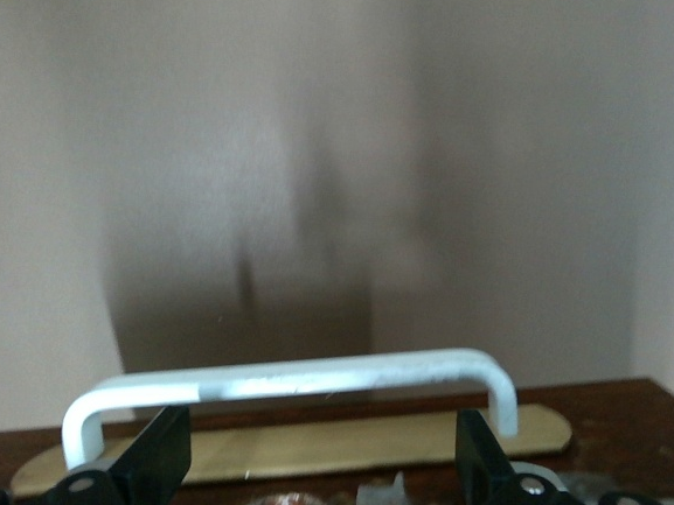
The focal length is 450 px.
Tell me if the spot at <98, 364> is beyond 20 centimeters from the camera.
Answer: Yes
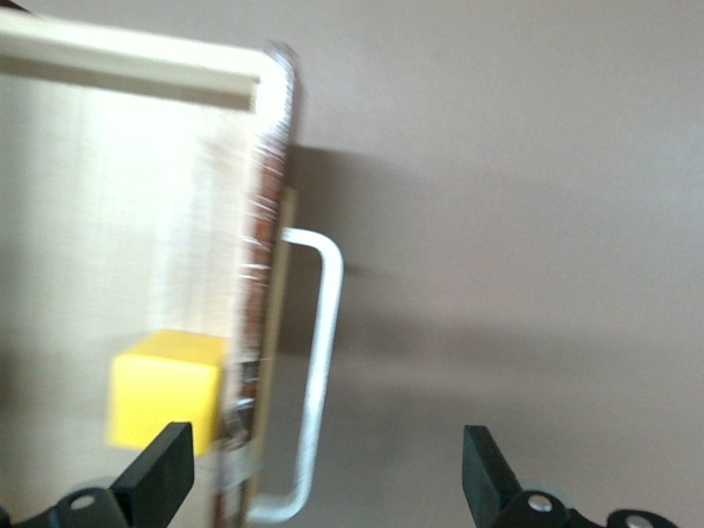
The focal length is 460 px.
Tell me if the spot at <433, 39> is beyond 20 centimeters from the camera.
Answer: Yes
